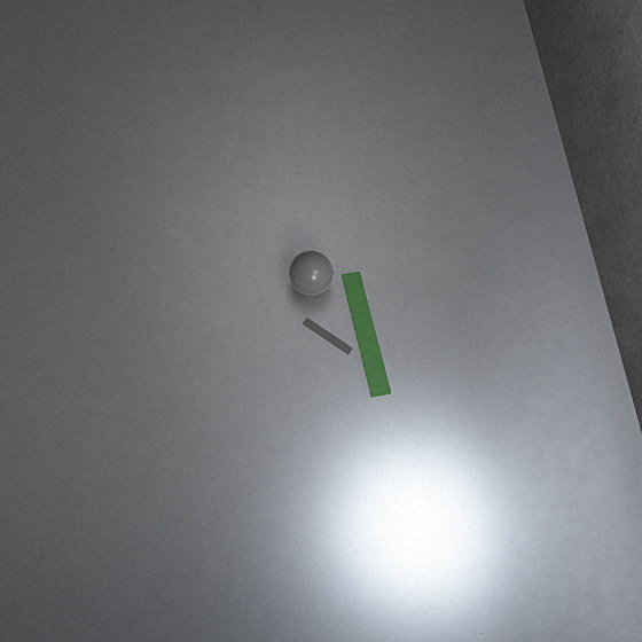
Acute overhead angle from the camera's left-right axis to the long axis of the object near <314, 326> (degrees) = 35
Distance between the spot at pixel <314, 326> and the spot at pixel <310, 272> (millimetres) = 72
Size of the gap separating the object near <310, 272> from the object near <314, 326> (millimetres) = 29
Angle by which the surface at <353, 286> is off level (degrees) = 0
